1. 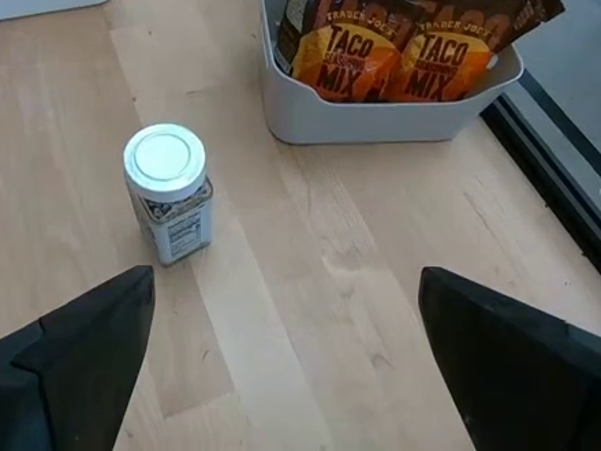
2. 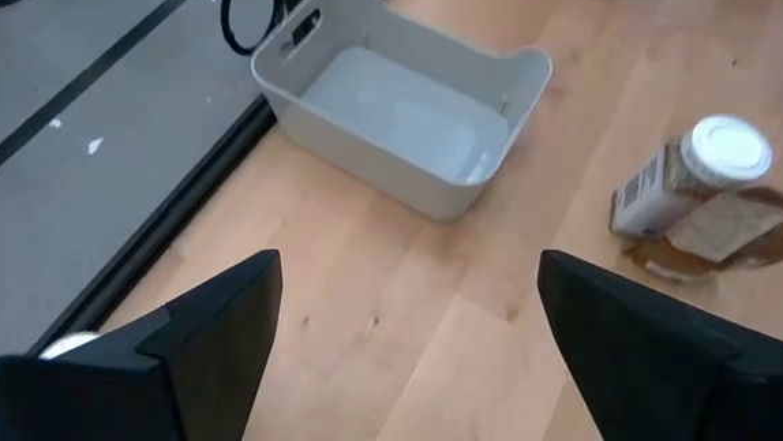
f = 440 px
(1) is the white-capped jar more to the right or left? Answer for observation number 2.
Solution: Right.
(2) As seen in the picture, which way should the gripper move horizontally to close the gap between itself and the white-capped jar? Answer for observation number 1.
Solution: Left.
